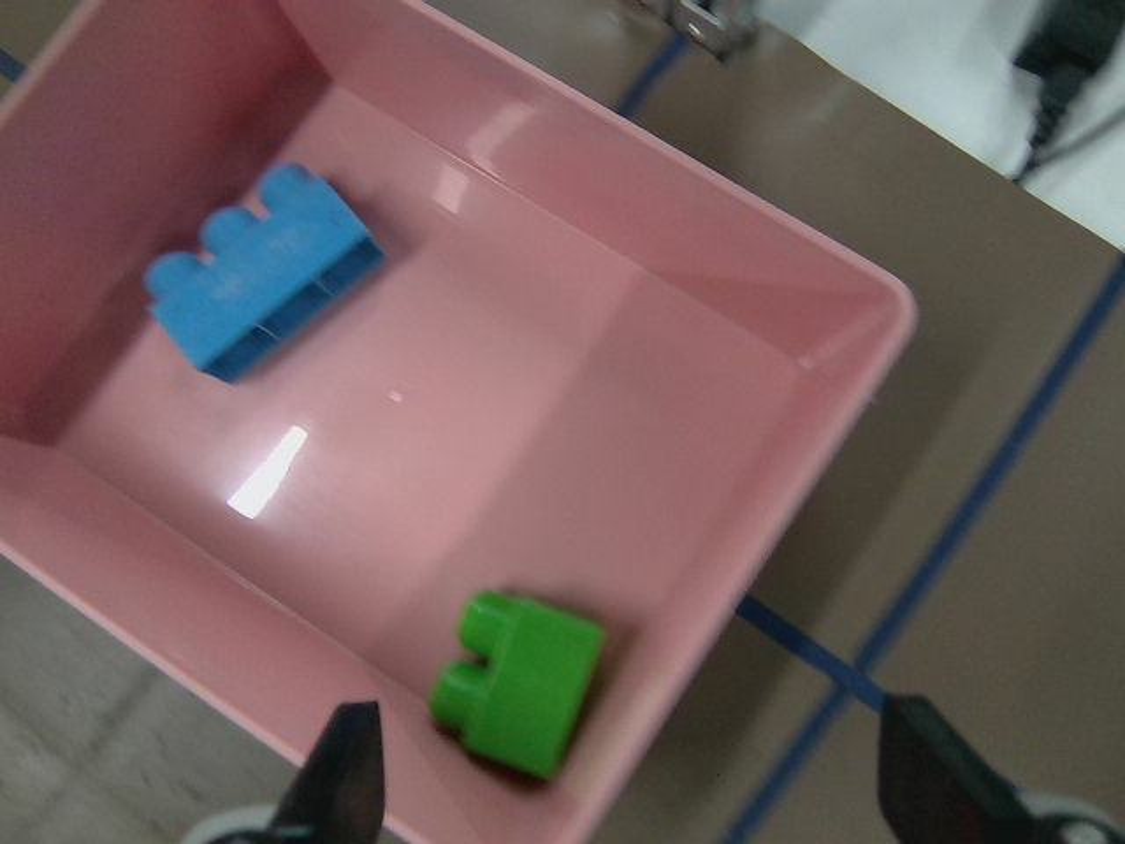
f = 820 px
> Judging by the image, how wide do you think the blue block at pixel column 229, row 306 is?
Looks like 6.1 centimeters.
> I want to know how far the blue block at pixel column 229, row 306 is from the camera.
Its depth is about 35.0 centimeters.
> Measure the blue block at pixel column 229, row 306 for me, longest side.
I'd put the blue block at pixel column 229, row 306 at 9.3 centimeters.
